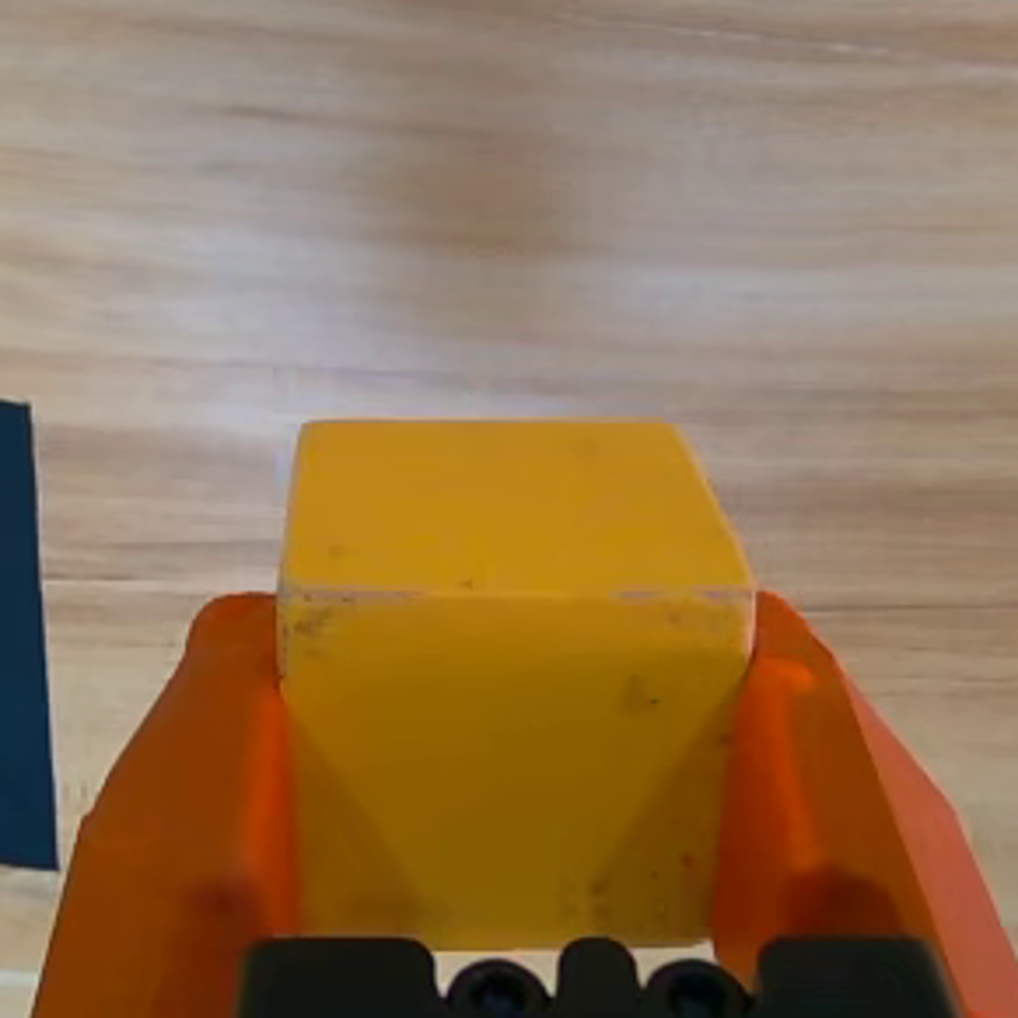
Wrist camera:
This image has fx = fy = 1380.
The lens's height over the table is 23.9 centimetres.
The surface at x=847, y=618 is 0.0 centimetres above the table.
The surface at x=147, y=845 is 15.1 centimetres above the table.
